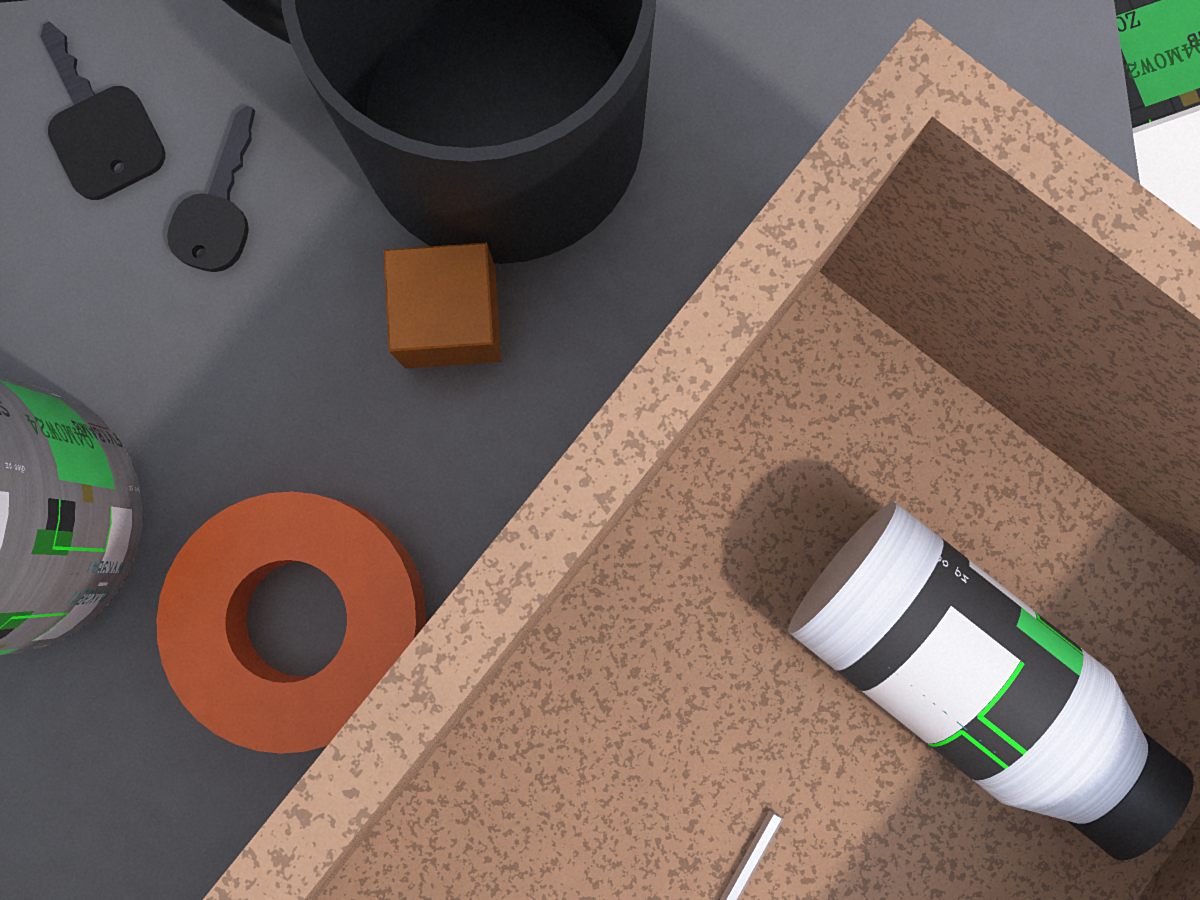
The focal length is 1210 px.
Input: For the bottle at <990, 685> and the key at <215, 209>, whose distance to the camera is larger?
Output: key
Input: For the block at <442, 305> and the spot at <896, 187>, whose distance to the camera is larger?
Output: block at <442, 305>
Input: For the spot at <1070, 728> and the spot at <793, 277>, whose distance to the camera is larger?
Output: spot at <1070, 728>
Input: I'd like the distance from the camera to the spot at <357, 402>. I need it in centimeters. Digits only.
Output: 34.2
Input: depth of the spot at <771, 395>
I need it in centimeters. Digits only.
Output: 33.9
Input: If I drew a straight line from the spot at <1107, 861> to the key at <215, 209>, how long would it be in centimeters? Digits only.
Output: 30.6
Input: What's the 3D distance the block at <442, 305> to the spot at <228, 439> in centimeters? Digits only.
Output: 7.6
